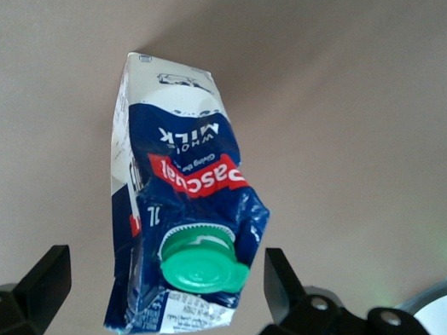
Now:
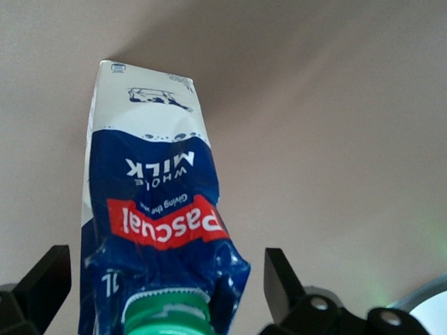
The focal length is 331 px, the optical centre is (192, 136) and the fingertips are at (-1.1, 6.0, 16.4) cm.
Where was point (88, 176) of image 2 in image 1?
[125, 143]
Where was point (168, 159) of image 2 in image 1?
[195, 130]
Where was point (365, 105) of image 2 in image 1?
[369, 104]
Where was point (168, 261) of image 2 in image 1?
[199, 205]
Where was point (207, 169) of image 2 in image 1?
[228, 138]
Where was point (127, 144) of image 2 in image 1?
[159, 116]
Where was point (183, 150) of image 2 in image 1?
[209, 122]
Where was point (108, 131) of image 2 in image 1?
[143, 105]
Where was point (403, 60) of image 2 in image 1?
[405, 62]
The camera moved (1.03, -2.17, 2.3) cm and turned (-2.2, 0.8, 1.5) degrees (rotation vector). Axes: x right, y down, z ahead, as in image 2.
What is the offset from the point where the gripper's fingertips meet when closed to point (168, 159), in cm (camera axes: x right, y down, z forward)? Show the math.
Same point in image 1: (195, 130)
Lens distortion: small
With the camera's turn undone = (195, 130) rotated by (2.2, -0.8, -1.5) degrees = (190, 117)
Shift in y = 117 - 159 = -42 px
Pixels from centre = 117 - 136 = -19 px
Depth = (focal length × move down - pixels from centre × move ahead) / shift = (331 × (-2.17) - (-19) × 2.3) / (-42) = (-718.27 - (-43.7)) / (-42) = -674.57 / (-42) = 16.1 cm
Right of the camera = (x - centre x) × depth / focal length = (168 - 192) × 16.1 / 331 = -1.2 cm
Down from the camera = (y - centre y) × depth / focal length = (159 - 136) × 16.1 / 331 = 1.1 cm
From the fingertips = (right, down, depth) - fingertips = (-1.2, 1.1, 16.1) - (-1.1, 6.0, 16.4) = (-0.1, -4.9, -0.3) cm
Would the fingertips close on that exact spot? no
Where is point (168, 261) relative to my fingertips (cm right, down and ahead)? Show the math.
Same point in image 1: (199, 205)
Lens distortion: small
With the camera's turn undone = (199, 205) rotated by (2.2, -0.8, -1.5) degrees = (196, 192)
Shift in y = 192 - 261 = -69 px
Pixels from centre = 192 - 136 = 56 px
Depth = (focal length × move down - pixels from centre × move ahead) / shift = (331 × (-2.17) - 56 × 2.3) / (-69) = (-718.27 - 128.8) / (-69) = -847.07 / (-69) = 12.3 cm
Right of the camera = (x - centre x) × depth / focal length = (168 - 192) × 12.3 / 331 = -0.9 cm
Down from the camera = (y - centre y) × depth / focal length = (261 - 136) × 12.3 / 331 = 4.6 cm
From the fingertips = (right, down, depth) - fingertips = (-0.9, 4.6, 12.3) - (-1.1, 6.0, 16.4) = (0.2, -1.4, -4.1) cm
Would the fingertips close on that exact spot? maybe
